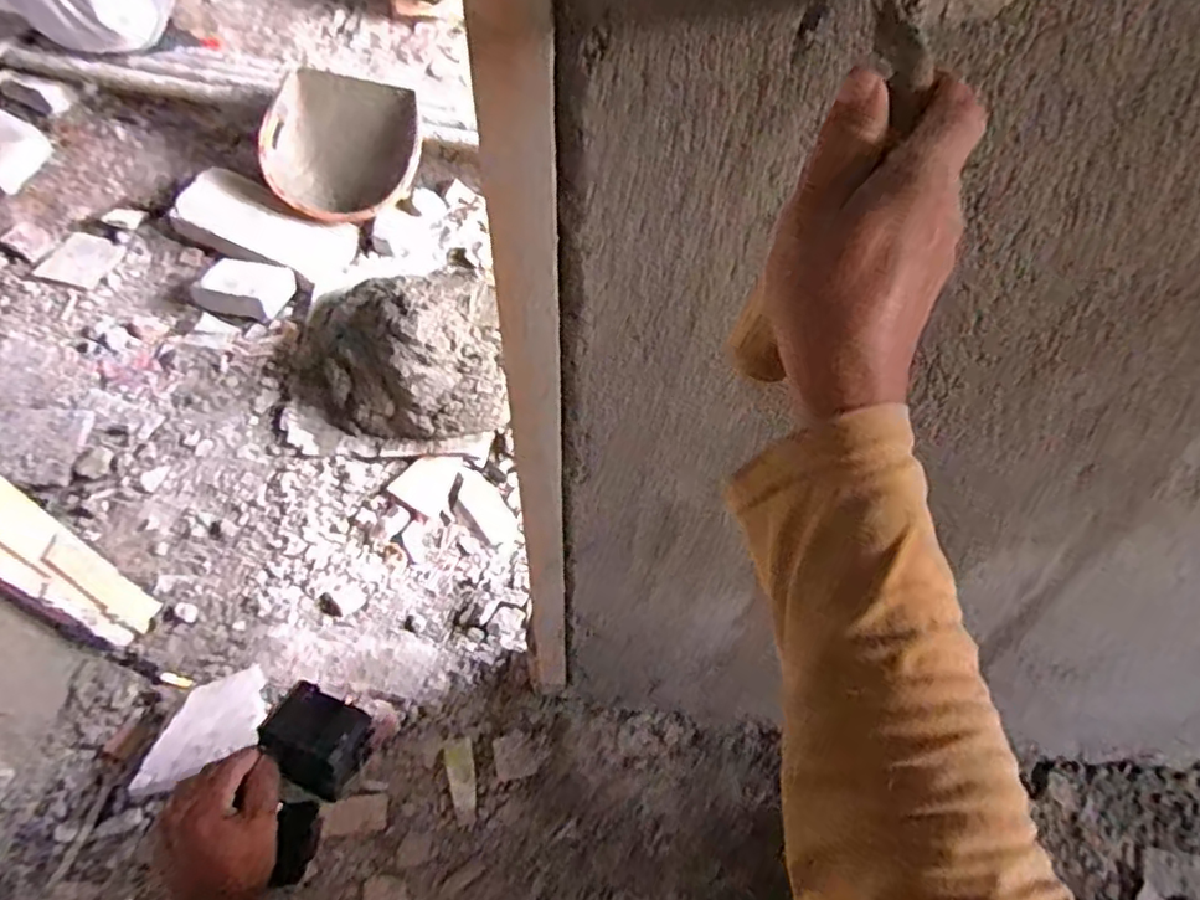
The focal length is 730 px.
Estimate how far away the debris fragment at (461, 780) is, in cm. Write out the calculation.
Endpoints: (455, 737), (467, 824)
Actual span ≈ 16.1 cm
Span in pixels = √((467 − 455)² + (824 − 737)²) = 88 px
Depth = focal length × actual span ÷ span in pixels = 730 × 16.1 ÷ 88 = 133.6 cm
